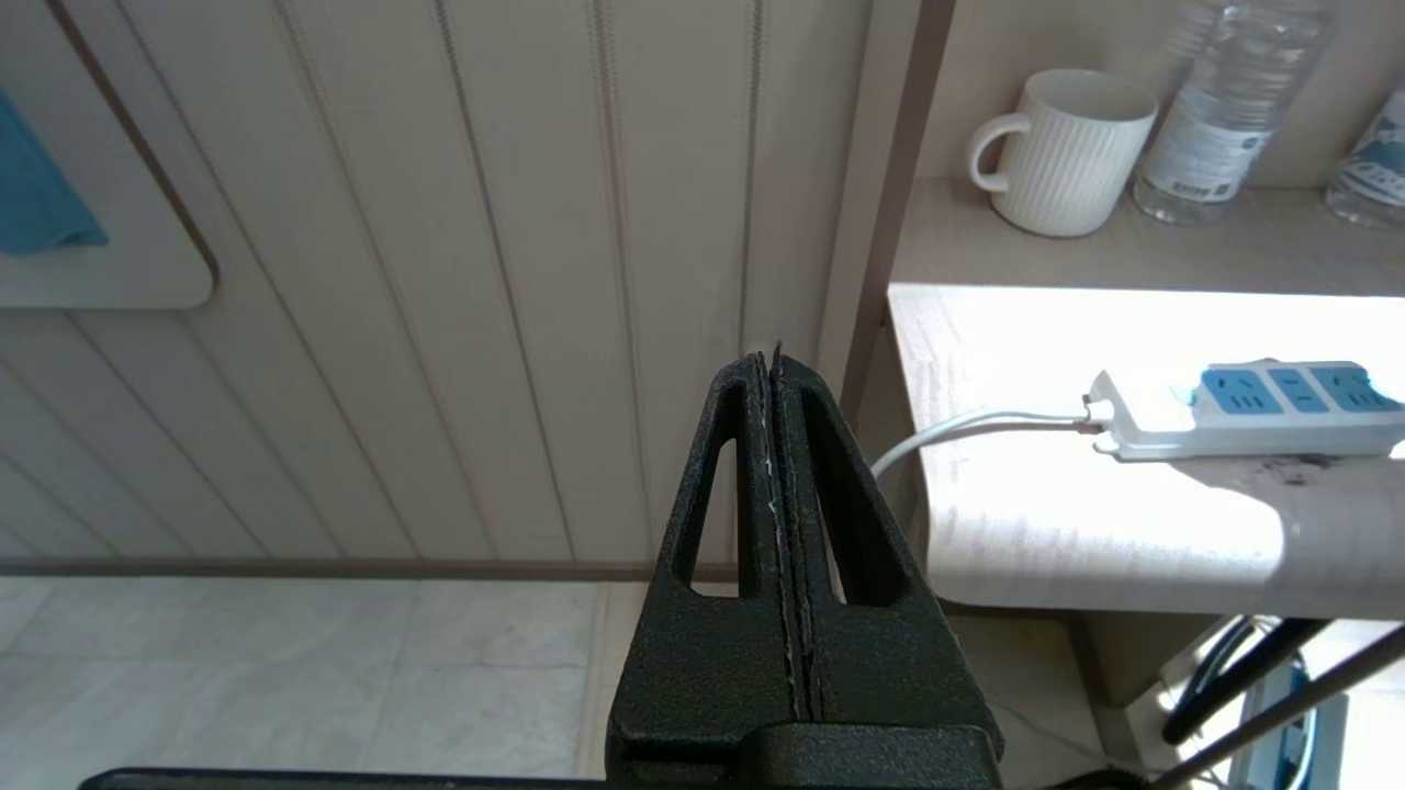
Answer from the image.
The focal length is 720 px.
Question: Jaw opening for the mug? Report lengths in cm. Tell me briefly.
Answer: Roughly 10.2 cm.

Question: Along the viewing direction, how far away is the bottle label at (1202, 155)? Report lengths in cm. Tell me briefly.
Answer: About 50.9 cm.

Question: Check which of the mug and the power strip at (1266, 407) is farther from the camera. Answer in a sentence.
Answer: The mug is deeper.

